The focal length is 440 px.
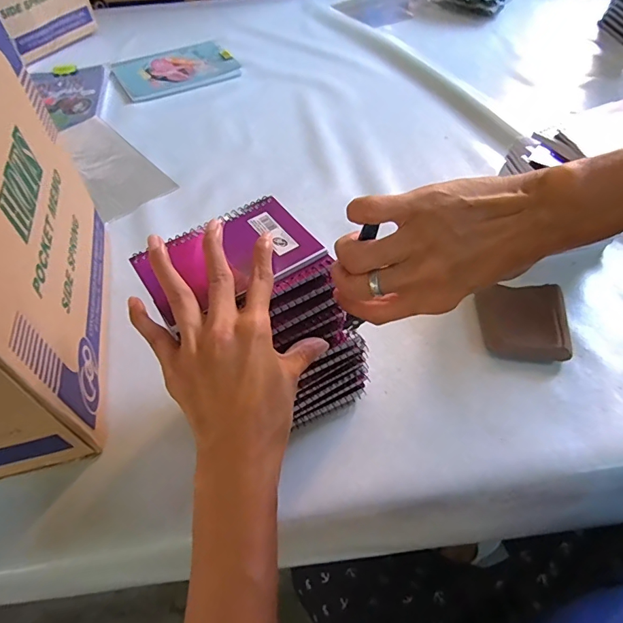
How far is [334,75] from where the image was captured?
0.844 m

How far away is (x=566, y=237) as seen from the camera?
240 millimetres

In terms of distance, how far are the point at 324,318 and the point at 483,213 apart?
0.489 feet

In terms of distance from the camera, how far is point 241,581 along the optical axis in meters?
0.222

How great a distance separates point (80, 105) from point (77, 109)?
0.039 ft

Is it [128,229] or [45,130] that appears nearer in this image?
[45,130]

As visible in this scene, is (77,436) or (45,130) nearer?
(77,436)

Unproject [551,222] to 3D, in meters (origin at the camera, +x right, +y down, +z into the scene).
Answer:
(0.131, -0.049, 0.237)

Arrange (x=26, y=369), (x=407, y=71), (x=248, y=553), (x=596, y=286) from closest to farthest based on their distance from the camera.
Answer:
(x=248, y=553) → (x=26, y=369) → (x=596, y=286) → (x=407, y=71)

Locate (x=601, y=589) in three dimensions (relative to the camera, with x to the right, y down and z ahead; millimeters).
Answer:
(261, 250, 394)

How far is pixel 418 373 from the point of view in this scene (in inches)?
16.91

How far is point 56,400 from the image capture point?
32.7cm

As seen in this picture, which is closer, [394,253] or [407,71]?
[394,253]

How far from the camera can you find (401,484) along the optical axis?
1.196 feet

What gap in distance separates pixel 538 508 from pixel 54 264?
1.551 feet

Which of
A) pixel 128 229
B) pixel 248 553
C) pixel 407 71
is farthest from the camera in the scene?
pixel 407 71

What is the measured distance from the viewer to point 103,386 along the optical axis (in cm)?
42.1

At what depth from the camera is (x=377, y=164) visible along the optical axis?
2.162 feet

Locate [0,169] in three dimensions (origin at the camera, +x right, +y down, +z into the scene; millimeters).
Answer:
(-225, -103, 315)

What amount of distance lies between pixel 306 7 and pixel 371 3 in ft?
0.543

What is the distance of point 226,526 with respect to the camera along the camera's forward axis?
0.234 m

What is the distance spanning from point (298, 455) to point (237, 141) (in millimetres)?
535

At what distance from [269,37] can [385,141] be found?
0.485 meters
